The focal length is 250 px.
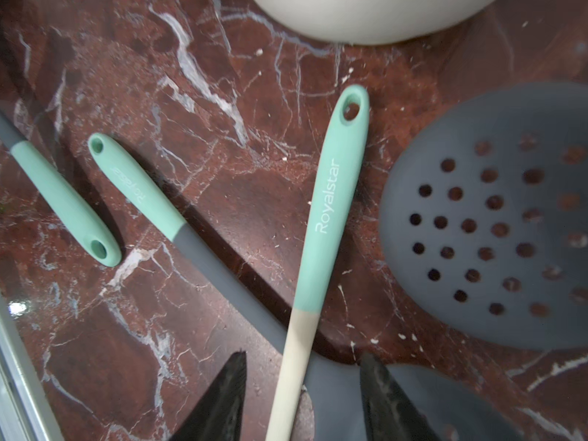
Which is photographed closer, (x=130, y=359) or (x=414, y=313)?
(x=414, y=313)

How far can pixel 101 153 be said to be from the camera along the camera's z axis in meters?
0.17

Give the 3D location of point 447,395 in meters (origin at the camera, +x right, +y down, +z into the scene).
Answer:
(0.067, 0.071, 0.105)

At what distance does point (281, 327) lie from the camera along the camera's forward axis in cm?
13.6

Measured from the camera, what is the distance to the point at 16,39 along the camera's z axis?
0.22 metres

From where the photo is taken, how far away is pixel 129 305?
0.18m

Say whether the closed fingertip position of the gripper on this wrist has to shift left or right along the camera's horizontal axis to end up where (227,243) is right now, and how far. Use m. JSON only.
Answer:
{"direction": "left", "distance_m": 0.046}

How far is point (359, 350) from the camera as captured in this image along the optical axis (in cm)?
13.7

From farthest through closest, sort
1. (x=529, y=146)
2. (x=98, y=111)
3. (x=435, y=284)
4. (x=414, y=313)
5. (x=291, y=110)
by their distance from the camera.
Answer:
(x=98, y=111) → (x=291, y=110) → (x=414, y=313) → (x=435, y=284) → (x=529, y=146)

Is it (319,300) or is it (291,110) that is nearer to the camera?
(319,300)

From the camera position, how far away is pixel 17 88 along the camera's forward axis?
0.703ft

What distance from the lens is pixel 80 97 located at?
0.20 metres

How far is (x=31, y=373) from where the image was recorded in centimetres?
19.5

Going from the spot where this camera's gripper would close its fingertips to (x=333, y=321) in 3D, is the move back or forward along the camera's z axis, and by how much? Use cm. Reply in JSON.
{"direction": "forward", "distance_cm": 4.7}

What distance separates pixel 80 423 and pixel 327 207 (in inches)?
8.96

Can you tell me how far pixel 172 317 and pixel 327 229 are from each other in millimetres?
120

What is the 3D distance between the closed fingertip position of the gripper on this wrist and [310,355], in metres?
0.04

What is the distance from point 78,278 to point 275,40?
0.21 meters

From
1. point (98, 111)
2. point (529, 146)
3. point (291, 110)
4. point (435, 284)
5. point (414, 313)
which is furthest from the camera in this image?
point (98, 111)

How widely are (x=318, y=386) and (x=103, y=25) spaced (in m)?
0.28

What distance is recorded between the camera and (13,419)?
19.5 centimetres

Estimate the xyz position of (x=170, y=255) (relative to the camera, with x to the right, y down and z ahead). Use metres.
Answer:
(-0.083, 0.022, 0.170)

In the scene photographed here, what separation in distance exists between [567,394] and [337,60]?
0.20m

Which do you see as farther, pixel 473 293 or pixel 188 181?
pixel 188 181

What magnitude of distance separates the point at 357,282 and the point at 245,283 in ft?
0.22

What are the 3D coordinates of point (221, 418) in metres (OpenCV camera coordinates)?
(-0.020, 0.050, 0.067)

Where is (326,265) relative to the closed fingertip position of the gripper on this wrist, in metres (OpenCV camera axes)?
(0.013, -0.030, 0.030)
